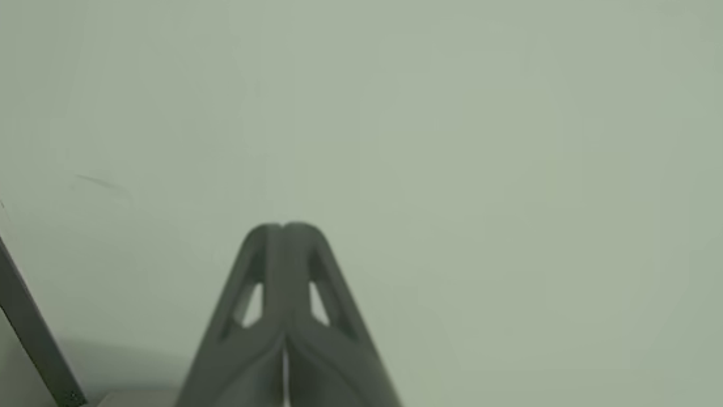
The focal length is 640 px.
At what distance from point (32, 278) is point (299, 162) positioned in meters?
0.366

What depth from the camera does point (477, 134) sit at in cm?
57.4

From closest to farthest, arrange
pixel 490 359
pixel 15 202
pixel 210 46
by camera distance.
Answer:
1. pixel 210 46
2. pixel 15 202
3. pixel 490 359

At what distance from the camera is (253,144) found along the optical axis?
1.940 feet

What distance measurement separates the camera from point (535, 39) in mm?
511

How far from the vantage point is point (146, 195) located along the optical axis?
63.5cm

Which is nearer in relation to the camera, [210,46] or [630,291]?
[210,46]

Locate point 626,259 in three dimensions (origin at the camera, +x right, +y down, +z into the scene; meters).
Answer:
(0.249, 0.052, 0.647)

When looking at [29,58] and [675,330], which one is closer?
[29,58]

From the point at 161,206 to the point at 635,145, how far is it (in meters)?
0.442

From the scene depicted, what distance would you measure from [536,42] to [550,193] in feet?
0.502

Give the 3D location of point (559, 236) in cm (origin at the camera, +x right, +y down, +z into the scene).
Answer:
(18.5, 3.0, 63.8)

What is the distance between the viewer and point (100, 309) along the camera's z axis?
74.8 cm

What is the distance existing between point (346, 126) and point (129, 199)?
9.48 inches

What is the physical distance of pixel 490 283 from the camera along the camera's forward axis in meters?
0.687

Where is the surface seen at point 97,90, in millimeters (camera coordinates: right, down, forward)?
(-239, -101, 557)

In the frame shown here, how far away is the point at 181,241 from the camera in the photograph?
0.672 metres

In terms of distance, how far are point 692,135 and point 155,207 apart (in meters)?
0.493

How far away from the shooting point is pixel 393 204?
63.0 centimetres

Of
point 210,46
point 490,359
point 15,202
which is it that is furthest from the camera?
point 490,359

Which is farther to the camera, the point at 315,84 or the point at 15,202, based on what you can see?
the point at 15,202

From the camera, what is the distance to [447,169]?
600 millimetres

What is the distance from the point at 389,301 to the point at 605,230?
22.5cm
